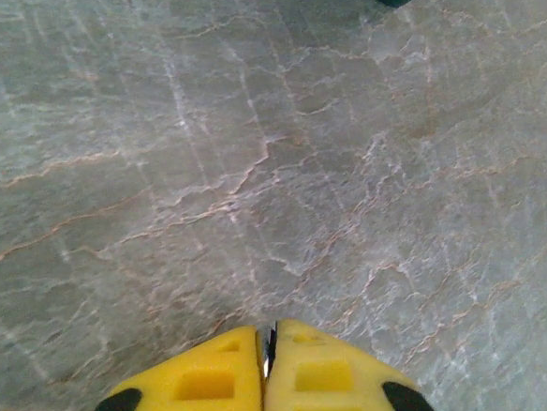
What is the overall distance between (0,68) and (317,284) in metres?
0.099

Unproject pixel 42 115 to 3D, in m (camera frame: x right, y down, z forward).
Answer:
(-0.051, -0.020, 0.080)

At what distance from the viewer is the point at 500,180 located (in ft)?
0.574

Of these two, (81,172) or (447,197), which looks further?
(447,197)

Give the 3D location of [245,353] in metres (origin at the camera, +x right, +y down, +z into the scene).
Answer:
(-0.006, 0.030, 0.075)

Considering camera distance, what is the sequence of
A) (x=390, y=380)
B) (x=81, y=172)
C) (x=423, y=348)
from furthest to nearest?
(x=423, y=348) > (x=81, y=172) > (x=390, y=380)

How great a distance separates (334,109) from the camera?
124mm

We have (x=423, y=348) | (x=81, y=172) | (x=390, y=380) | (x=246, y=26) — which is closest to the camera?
(x=390, y=380)

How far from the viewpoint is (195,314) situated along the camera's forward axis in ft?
0.317

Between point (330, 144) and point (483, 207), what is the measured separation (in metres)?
0.091

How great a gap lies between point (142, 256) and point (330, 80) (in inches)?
3.22

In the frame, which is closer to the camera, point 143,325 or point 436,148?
point 143,325

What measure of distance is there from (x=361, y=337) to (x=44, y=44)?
123 millimetres

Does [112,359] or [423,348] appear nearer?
[112,359]

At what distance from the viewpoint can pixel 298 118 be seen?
0.381 feet

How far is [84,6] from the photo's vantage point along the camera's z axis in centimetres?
8.6

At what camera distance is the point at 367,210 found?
130 millimetres

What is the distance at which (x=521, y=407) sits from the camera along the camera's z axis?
17.5cm

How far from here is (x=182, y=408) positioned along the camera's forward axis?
0.058 metres

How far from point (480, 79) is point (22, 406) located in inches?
7.98

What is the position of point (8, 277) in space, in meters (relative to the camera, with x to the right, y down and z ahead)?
(-0.056, 0.015, 0.076)

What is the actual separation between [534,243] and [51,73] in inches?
8.59

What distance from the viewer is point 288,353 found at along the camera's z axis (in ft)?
0.243
